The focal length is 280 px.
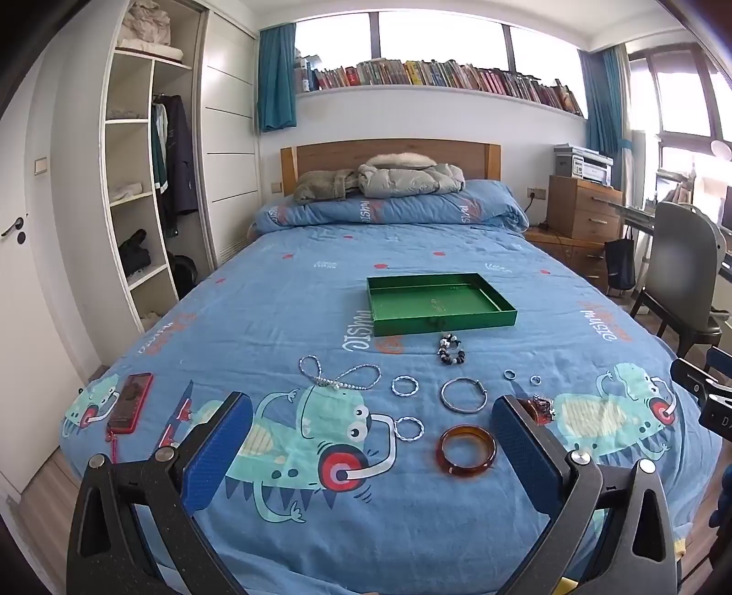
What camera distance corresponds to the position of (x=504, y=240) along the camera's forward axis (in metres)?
1.203

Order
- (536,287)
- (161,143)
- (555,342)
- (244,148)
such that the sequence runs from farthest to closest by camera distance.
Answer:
1. (244,148)
2. (161,143)
3. (536,287)
4. (555,342)

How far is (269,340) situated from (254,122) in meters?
1.970

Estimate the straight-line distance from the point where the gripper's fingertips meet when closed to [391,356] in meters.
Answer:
0.351

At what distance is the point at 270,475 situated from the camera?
289 millimetres

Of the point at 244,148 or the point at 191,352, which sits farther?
the point at 244,148

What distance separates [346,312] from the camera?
0.620 metres

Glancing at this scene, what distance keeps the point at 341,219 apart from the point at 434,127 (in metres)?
1.007

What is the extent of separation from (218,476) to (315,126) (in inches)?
85.14

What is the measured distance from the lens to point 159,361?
0.489 m

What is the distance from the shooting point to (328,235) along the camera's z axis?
1.269m

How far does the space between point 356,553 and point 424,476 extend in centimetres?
12.2

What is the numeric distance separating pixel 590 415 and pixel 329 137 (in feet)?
6.868

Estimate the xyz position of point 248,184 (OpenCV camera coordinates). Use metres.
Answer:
(-0.888, -0.911, 1.735)

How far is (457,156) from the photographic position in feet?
5.513

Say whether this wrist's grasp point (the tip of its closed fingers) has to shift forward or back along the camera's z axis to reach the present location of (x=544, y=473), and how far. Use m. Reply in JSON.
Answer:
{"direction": "back", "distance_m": 0.068}

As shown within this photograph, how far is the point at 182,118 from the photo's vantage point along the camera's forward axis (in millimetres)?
984

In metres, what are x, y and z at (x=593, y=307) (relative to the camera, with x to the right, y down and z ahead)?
(0.610, -0.012, 0.601)

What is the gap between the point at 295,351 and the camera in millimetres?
503

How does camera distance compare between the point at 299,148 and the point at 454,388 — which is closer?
the point at 454,388

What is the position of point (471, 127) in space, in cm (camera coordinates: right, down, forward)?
(71.3, -132.0, 160.7)

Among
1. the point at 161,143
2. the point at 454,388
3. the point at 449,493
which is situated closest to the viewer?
the point at 449,493

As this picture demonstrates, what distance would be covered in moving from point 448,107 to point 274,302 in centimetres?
184.0

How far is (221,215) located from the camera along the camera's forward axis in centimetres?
146.7

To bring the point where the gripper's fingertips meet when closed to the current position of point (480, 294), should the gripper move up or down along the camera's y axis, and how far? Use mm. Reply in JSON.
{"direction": "up", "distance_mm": 77}

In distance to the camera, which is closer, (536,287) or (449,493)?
(449,493)

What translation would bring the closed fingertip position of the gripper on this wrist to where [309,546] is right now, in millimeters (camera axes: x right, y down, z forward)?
(-66, 213, 84)
